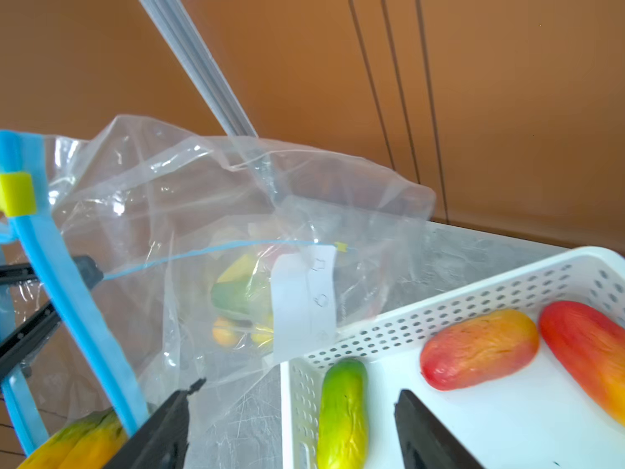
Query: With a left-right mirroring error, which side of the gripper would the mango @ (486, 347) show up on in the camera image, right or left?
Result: Left.
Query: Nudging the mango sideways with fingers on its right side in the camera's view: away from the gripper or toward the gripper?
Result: Toward the gripper.
